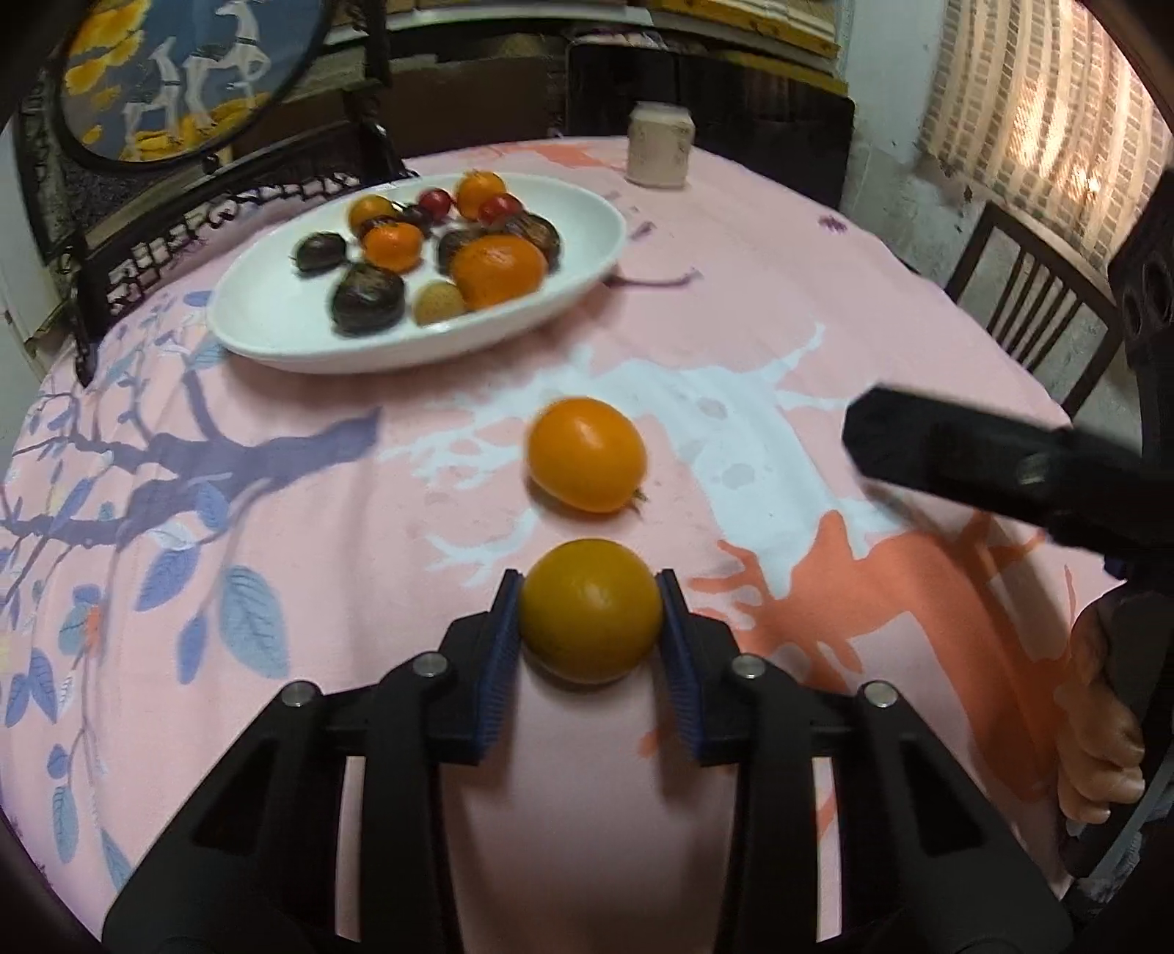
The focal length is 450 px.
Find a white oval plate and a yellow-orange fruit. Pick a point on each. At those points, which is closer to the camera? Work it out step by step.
White oval plate: at (279, 331), depth ≈ 20.0 cm
Yellow-orange fruit: at (589, 607), depth ≈ 9.7 cm
Compare the depths: 9.7 < 20.0
Closer to the camera: yellow-orange fruit
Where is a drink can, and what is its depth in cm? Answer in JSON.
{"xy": [659, 144], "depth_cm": 35.3}
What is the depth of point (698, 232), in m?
0.311
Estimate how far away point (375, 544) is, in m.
0.138
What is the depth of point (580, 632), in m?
0.096
